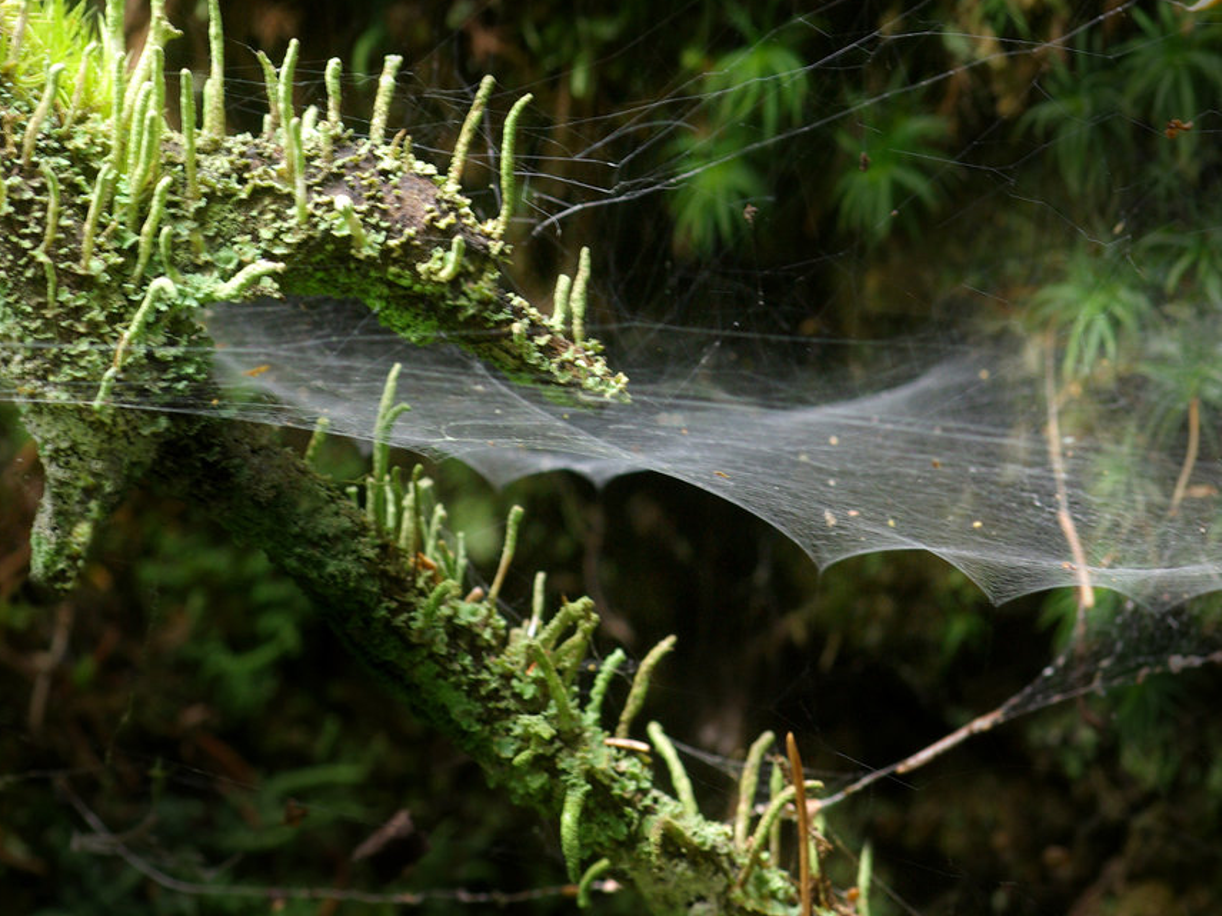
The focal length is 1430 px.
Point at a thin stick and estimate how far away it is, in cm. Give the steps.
Pixel: (1062, 486)
Endpoints: (1044, 346), (1085, 608)
Apparent span = √((1085 - 1044)² + (608 - 346)²) = 265 px
Actual span ≈ 6.0 cm
Distance from the camera = focal length · actual span / apparent span = 1430 · 6.0 / 265 = 32.4 cm
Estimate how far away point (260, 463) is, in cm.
22.1
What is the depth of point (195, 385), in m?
0.208
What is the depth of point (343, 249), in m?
0.210
